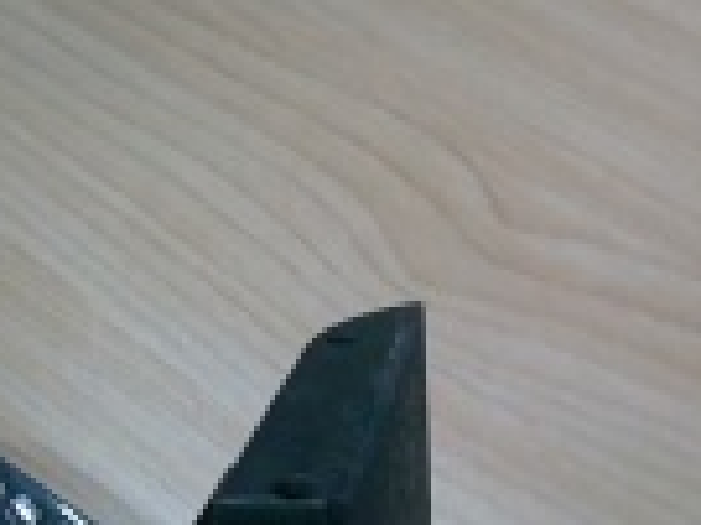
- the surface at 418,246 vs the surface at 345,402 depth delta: 0.157 meters
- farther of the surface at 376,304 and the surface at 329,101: the surface at 329,101
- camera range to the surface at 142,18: 0.328 meters
